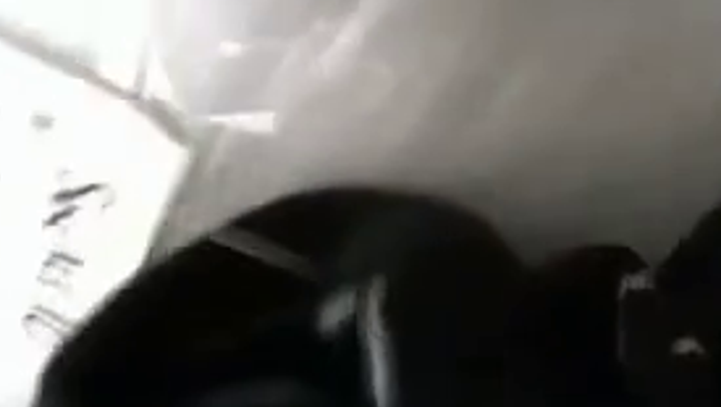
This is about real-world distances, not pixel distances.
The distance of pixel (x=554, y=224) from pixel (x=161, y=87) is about 5 centimeters.
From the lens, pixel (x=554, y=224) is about 11 centimeters away.
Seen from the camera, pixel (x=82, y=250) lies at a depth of 12 centimeters.
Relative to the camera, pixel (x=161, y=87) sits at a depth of 11 centimeters.
